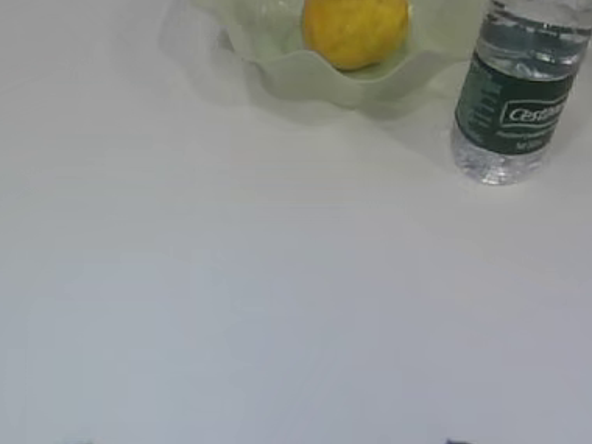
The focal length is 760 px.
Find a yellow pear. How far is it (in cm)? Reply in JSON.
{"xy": [354, 16], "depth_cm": 51.9}
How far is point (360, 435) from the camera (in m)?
0.376
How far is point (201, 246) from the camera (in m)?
0.453
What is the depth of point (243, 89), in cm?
54.9
